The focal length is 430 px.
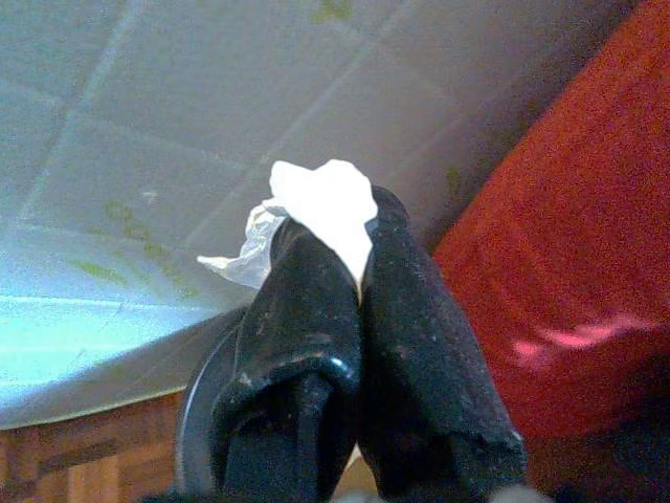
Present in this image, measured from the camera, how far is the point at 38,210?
26.7 centimetres

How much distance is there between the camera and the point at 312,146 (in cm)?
28.5

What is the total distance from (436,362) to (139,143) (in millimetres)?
236

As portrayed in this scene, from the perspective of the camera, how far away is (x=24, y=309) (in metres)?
0.374

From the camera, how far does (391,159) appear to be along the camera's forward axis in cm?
32.5

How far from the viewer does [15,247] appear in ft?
0.967

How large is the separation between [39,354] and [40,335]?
55 mm

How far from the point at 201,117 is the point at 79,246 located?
158mm

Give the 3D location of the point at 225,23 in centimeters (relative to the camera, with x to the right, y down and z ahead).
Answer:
(-5.1, -10.3, 19.4)

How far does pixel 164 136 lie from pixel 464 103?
0.654 ft

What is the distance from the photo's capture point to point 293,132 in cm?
26.8

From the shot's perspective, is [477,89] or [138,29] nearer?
[138,29]

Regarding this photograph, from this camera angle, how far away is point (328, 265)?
61 millimetres

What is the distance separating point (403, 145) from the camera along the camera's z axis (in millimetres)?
313

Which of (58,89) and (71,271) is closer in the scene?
(58,89)

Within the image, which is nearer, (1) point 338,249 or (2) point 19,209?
(1) point 338,249

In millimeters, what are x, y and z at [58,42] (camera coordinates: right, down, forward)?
(-119, -87, 180)
